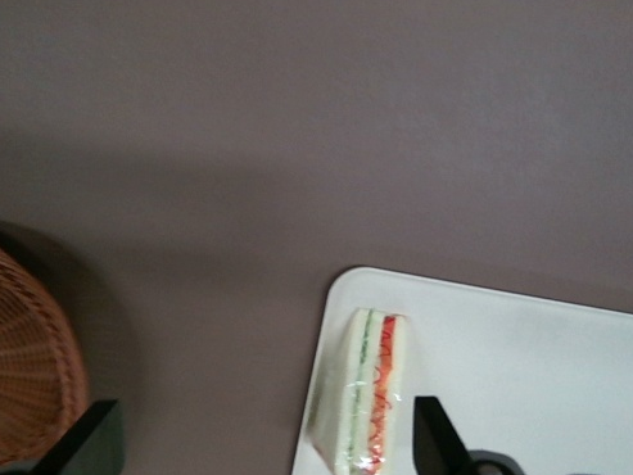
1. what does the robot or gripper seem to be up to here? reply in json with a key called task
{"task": "probably moving a wrapped sandwich between a tray and a basket, though the direction isn't clear"}
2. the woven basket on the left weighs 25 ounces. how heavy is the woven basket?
the woven basket weighs 25 ounces.
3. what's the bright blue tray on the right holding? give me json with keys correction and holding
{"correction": "the tray is white, not bright blue", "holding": "a wrapped sandwich"}
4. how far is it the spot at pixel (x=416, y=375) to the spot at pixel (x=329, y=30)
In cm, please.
32.6 centimetres.
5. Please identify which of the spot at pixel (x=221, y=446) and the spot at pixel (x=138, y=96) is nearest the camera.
The spot at pixel (x=138, y=96).
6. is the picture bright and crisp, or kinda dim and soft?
it's kinda dim and a little soft, with a bit of grain.
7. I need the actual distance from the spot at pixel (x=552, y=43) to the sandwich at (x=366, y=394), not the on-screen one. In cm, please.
35.2 centimetres.
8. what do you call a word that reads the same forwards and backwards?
a palindrome
